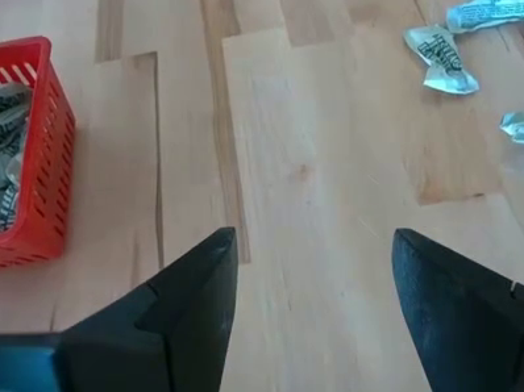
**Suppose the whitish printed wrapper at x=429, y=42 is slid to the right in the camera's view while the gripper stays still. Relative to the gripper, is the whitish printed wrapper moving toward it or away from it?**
away from it

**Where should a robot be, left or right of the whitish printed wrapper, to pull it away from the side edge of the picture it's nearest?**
left

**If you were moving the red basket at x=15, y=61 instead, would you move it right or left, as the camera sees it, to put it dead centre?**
right

